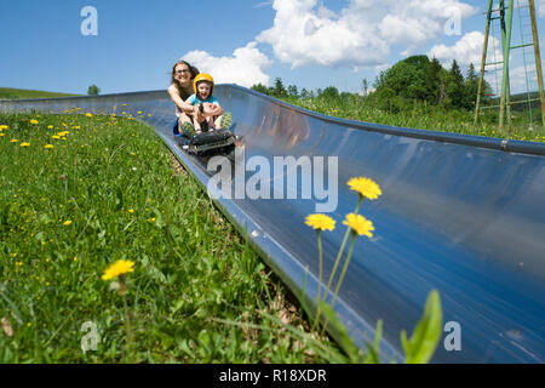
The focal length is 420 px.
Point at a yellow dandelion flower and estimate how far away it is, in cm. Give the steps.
Pixel: (365, 187)
Edges: (349, 181), (382, 193)
Span in pixels = √((382 − 349)² + (193 − 181)²) = 35 px
Physical span ≈ 3.9 cm
Depth = focal length × physical span ÷ span in pixels = 420 × 3.9 ÷ 35 = 46.8 cm
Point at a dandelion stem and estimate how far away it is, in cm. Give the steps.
Pixel: (340, 251)
Edges: (323, 298), (361, 195)
Span in pixels = √((361 − 323)² + (298 − 195)²) = 110 px
Physical span ≈ 12.3 cm
Depth = focal length × physical span ÷ span in pixels = 420 × 12.3 ÷ 110 = 47.0 cm
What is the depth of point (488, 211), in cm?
68.9
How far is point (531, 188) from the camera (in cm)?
66.0
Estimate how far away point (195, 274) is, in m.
0.617
